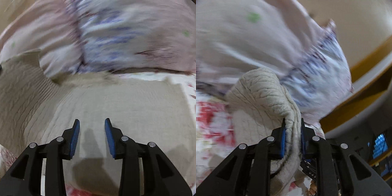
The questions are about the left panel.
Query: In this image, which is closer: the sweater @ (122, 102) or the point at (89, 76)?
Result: The sweater @ (122, 102) is nearer.
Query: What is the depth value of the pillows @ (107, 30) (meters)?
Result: About 0.173 meters.
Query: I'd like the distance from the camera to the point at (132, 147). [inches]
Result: I'd say 2.6 inches.
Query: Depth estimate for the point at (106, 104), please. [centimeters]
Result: 17.6 centimeters.
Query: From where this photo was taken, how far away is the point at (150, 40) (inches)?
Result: 6.3 inches.
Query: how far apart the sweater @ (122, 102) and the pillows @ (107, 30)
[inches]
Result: Around 6.6 inches, point to point.
